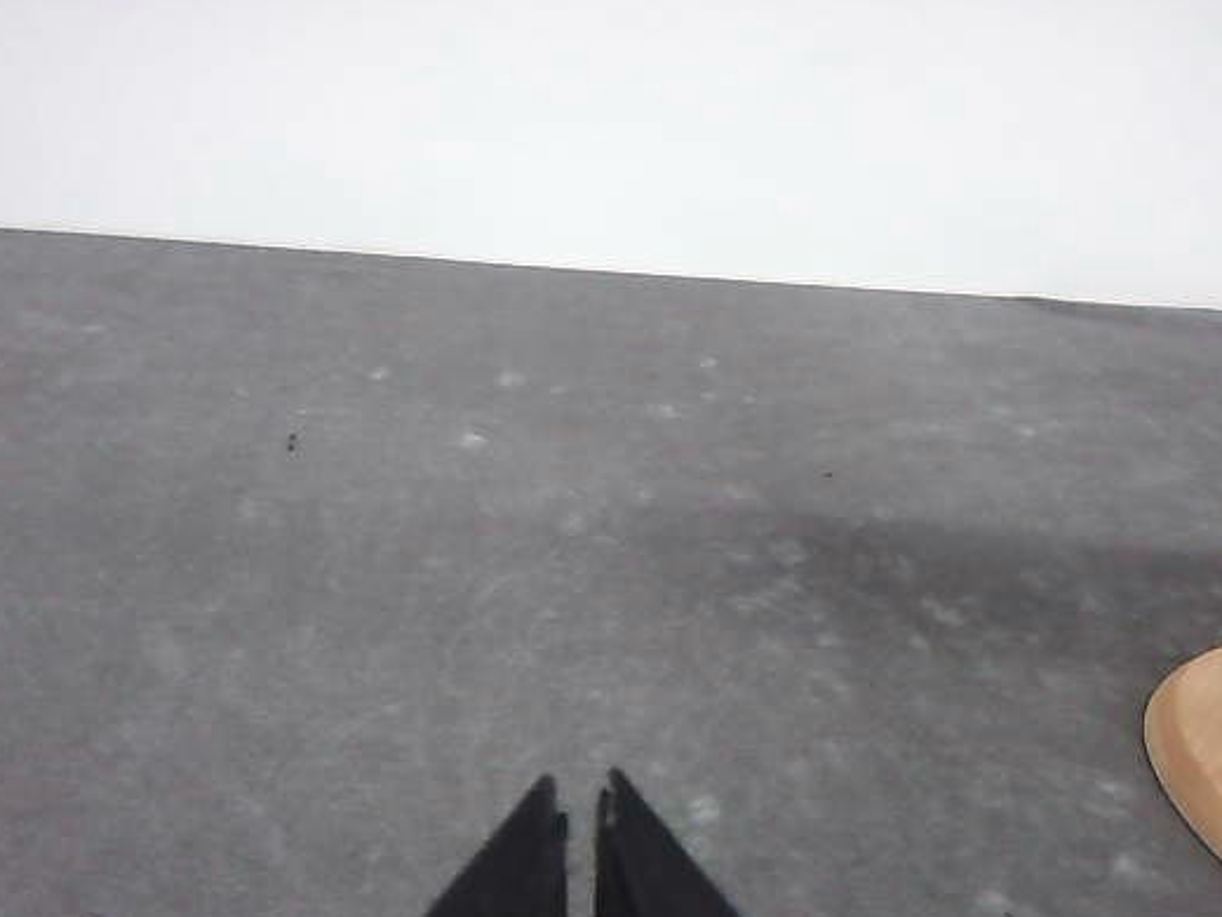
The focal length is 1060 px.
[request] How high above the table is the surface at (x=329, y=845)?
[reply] 0.000 m.
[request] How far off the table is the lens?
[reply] 0.211 m.
